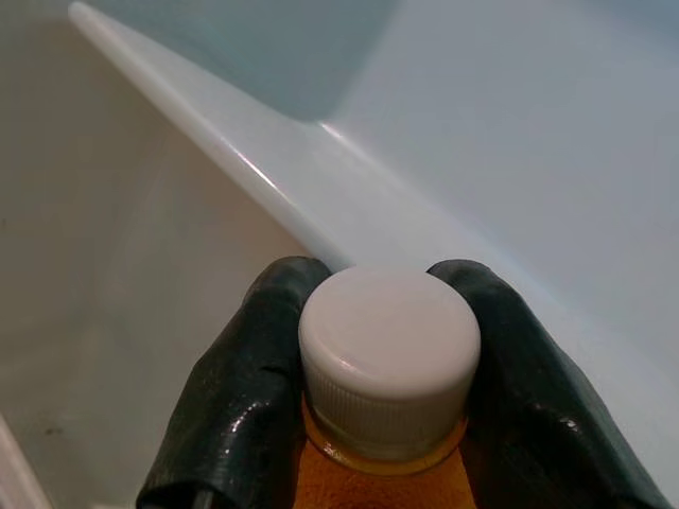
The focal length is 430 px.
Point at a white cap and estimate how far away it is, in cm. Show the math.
Position in the image: (389, 338)
Opposite edges: (382, 459), (393, 269)
Span in pixels = √((393 - 382)² + (459 - 269)²) = 190 px
Actual span ≈ 3.1 cm
Distance = focal length × actual span / span in pixels = 430 × 3.1 / 190 = 7.0 cm
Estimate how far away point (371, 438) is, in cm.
6.4
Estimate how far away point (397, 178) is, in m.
0.154
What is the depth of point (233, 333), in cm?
6.6
